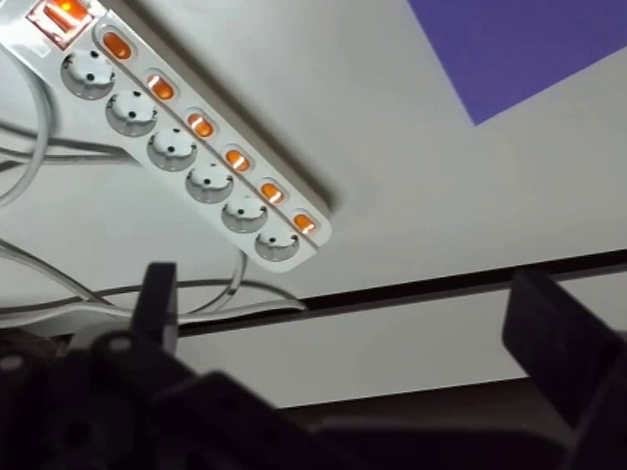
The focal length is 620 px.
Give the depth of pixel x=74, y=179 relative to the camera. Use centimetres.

Its depth is about 52 centimeters.

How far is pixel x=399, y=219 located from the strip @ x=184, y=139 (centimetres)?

~22 centimeters

